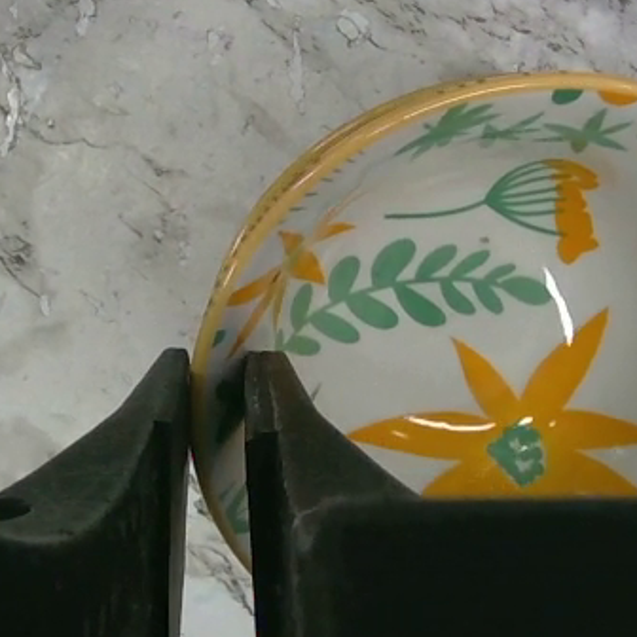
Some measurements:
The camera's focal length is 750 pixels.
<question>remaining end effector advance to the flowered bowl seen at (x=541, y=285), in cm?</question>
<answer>Roughly 2.5 cm.</answer>
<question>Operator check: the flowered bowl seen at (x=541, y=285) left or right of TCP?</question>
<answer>Pretty sure it's right.</answer>
